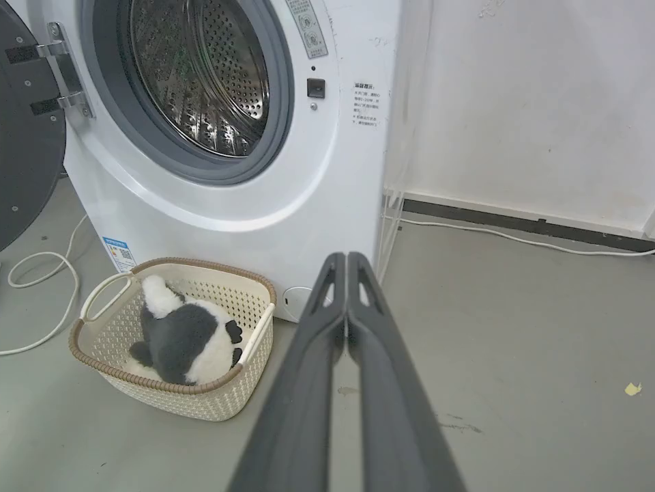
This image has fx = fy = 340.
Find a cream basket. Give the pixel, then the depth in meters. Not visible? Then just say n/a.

(108, 308), 0.59 metres

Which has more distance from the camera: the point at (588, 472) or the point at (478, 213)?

My answer is the point at (478, 213).

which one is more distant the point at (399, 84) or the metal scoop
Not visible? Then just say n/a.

n/a

